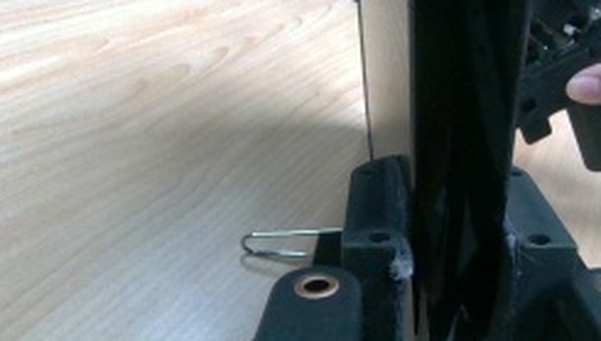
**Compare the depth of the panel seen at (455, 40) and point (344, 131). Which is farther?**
Point (344, 131)

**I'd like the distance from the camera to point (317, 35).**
Approx. 528 mm

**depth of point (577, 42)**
Approx. 267 mm

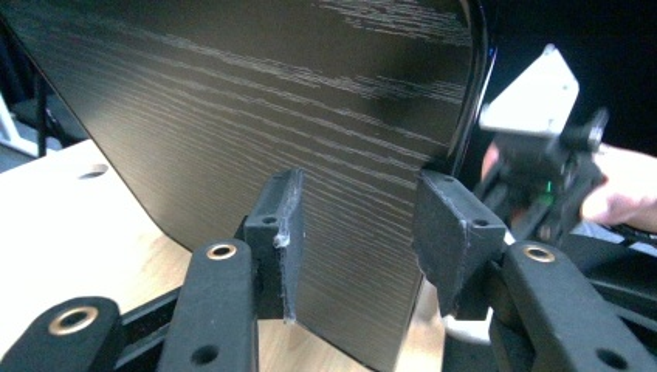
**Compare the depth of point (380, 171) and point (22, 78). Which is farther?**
Point (22, 78)

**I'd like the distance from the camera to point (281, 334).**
Approx. 303 mm

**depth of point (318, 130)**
Approx. 130 mm

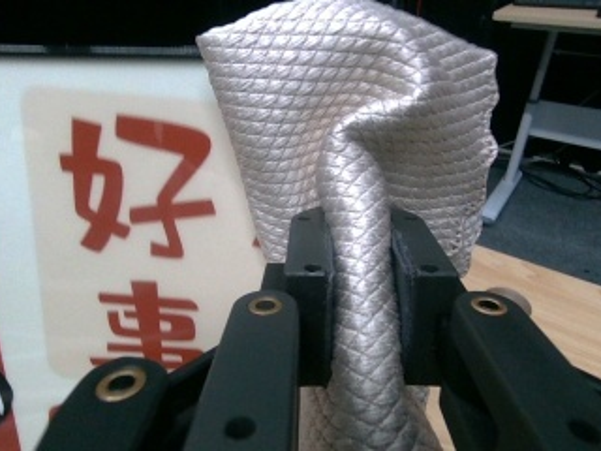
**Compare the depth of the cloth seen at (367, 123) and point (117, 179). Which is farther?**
Point (117, 179)

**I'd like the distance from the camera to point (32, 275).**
Approx. 138 mm

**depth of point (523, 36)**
Approx. 1552 mm

